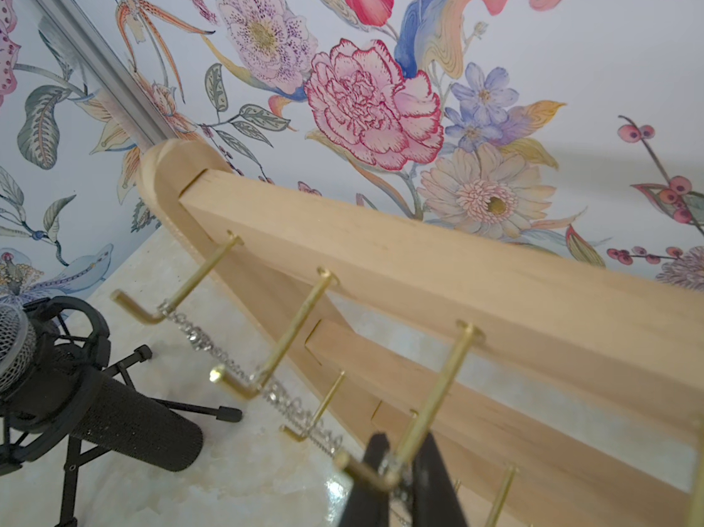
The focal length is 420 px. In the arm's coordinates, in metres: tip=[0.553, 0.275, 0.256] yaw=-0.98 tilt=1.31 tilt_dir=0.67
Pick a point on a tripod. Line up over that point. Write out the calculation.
Tripod: at (80, 457)
Going straight down, the gripper lands at: (401, 460)
Offset right in the image ≈ -0.347 m
Offset up in the image ≈ 0.104 m
Image right, in the arm's axes = (cos(yaw), sin(yaw)) = (cos(-0.98), sin(-0.98)) = (0.557, -0.830)
Image up, in the arm's axes = (-sin(yaw), cos(yaw)) = (0.830, 0.557)
Move = offset right × image right + offset up × image up = -0.347 × (0.557, -0.830) + 0.104 × (0.830, 0.557) = (-0.107, 0.346) m
Goal = tip + move = (0.553, 0.275) + (-0.107, 0.346) = (0.446, 0.621) m
Distance to move = √((-0.107)² + 0.346²) = 0.362 m
Lined up to begin with (within 0.02 m)? 0.362 ≥ 0.02, so no
